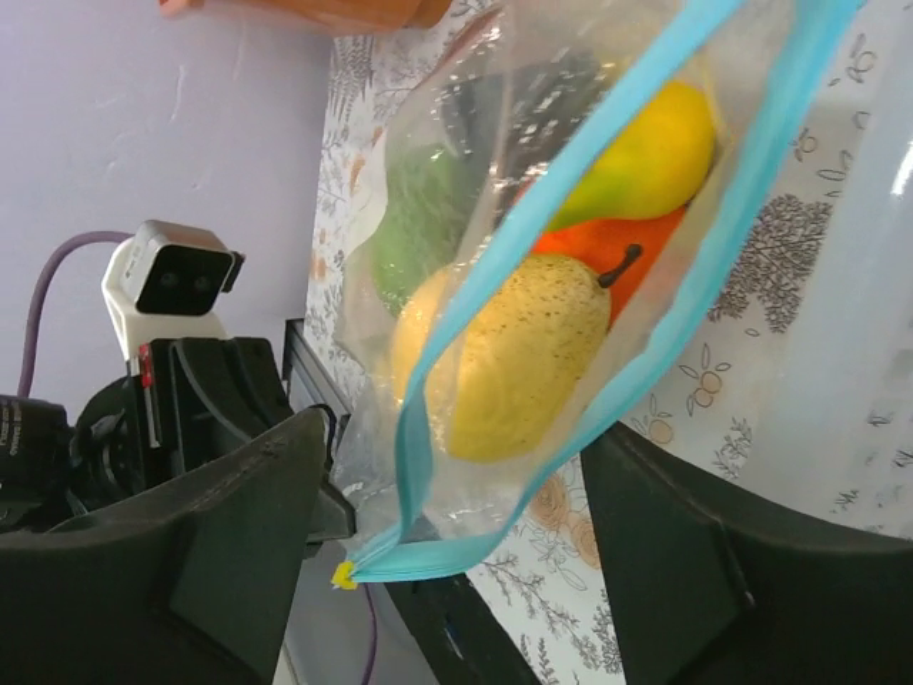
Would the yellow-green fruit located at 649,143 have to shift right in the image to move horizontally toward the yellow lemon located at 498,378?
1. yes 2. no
2
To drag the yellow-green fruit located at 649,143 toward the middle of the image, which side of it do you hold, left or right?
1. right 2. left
2
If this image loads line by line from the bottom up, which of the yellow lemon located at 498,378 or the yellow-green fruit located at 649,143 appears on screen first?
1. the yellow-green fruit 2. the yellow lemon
2
